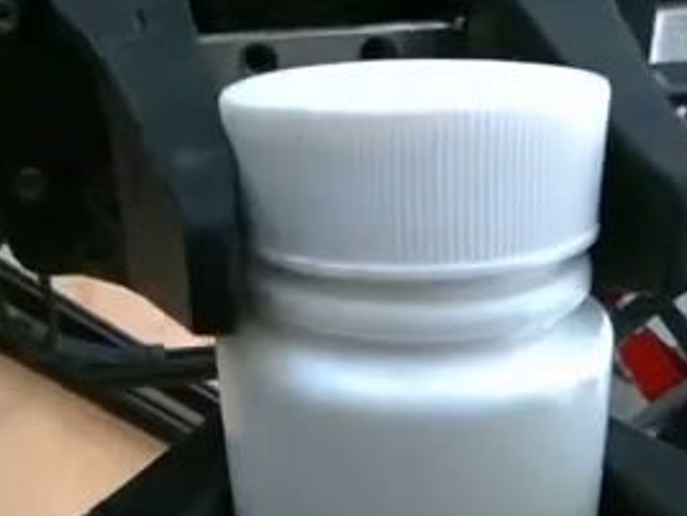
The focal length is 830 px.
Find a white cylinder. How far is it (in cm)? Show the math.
Location: (413, 363)
Edge pixels: (221, 399), (606, 399)
Size in pixels = 606 - 221 = 385 px
Physical size: about 3.7 cm
Distance from the camera = focal length * physical size / size in pixels = 830 * 3.7 / 385 = 8.0 cm
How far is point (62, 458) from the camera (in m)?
0.580
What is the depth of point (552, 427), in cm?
7.5
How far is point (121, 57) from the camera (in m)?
0.095
